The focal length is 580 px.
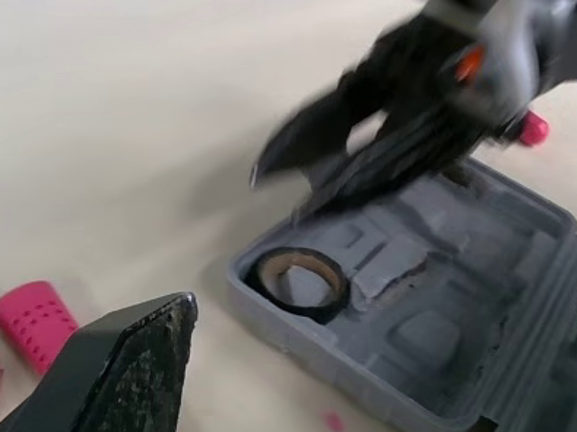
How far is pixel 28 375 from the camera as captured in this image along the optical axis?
197 millimetres

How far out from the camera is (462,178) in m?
0.348

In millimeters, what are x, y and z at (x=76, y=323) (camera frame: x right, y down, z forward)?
(-74, 38, 208)

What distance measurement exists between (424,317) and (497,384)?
4.3 centimetres

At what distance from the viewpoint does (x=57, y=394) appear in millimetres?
66

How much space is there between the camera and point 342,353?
212mm

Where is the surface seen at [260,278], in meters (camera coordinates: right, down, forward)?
(-0.011, 0.026, 0.238)

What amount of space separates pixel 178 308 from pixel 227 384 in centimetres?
11.7

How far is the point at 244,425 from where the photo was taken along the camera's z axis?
0.197 m

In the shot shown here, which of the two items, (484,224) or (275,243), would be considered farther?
(484,224)

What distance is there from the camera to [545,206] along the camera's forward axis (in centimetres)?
32.9

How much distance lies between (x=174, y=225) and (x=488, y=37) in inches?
6.08

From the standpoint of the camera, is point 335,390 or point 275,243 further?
point 275,243

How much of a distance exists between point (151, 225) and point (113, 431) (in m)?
0.202

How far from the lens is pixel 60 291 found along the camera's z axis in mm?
225

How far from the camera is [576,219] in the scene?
32.1 cm
